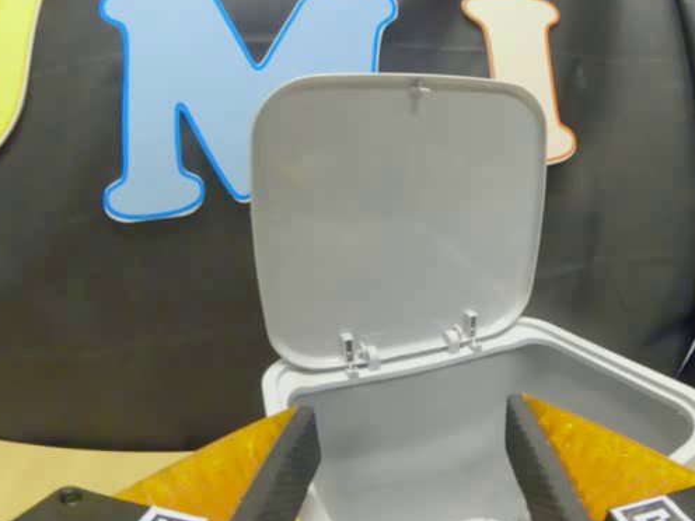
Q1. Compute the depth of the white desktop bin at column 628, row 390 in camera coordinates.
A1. Somewhere near 9.6 in.

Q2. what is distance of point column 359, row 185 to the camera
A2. Its depth is about 11.9 in.

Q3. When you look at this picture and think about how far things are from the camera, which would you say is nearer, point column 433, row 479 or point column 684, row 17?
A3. Point column 433, row 479 sits closer.

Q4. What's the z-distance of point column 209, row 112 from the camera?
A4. I'd estimate 21.0 in.

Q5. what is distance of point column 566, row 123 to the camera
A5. Maybe 26.6 in.

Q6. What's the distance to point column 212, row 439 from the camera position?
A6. Close to 24.2 in.

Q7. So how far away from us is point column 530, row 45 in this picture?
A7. 24.9 in, roughly.

